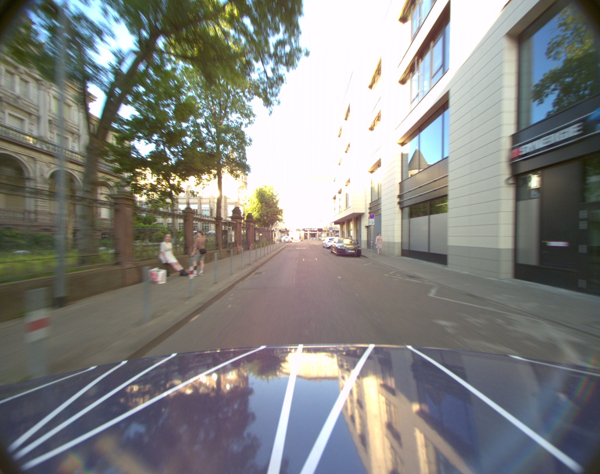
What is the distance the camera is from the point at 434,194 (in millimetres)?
11218

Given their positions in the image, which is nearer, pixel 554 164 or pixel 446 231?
pixel 554 164

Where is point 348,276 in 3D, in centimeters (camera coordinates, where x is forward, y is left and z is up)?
(863, -194, -152)

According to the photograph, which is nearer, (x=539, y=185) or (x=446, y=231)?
(x=539, y=185)

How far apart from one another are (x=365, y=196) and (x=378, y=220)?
4.28 metres

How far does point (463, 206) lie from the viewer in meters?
8.84

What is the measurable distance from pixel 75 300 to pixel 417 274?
11142 mm

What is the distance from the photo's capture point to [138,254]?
6882 millimetres

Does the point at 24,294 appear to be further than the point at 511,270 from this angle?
No

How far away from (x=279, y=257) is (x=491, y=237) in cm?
1234

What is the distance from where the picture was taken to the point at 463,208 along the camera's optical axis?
29.2 ft

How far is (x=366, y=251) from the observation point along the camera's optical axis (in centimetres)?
1979

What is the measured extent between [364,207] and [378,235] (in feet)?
21.5

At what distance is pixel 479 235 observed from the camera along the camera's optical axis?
8.06 m

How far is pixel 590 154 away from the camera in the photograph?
5.20 metres

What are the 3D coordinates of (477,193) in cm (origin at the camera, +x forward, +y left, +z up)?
(819, -684, 179)

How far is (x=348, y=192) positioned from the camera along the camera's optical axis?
91.8 feet

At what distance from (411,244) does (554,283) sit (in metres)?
7.83

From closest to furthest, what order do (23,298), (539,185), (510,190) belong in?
(23,298) → (539,185) → (510,190)

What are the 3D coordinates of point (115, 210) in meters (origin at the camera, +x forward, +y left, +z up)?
(5.52, 4.87, 0.76)

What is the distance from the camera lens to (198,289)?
20.7 ft

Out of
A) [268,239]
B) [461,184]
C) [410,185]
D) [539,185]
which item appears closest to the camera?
[539,185]

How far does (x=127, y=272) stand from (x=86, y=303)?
1.38m
